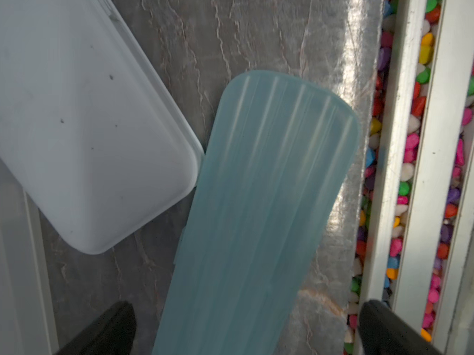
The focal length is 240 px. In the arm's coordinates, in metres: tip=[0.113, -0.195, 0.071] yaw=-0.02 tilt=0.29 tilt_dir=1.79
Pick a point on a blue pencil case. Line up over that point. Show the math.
Blue pencil case: pixel (266, 209)
Where the gripper would land: (247, 254)
Gap right in the image ≈ 0.011 m
Gap up in the image ≈ 0.026 m
Image right, in the arm's axes = (cos(yaw), sin(yaw)) = (cos(-0.02), sin(-0.02)) = (1.000, -0.020)
Image up, in the arm's axes = (-sin(yaw), cos(yaw)) = (0.020, 1.000)
Move = gap right × image right + gap up × image up = 0.011 × (1.000, -0.020) + 0.026 × (0.020, 1.000) = (0.012, 0.026) m
Target = tip + move = (0.113, -0.195) + (0.012, 0.026) = (0.125, -0.169) m
Length of the move = √(0.012² + 0.026²) = 0.029 m
Already lined up (within 0.02 m)? 0.029 ≥ 0.02, so no
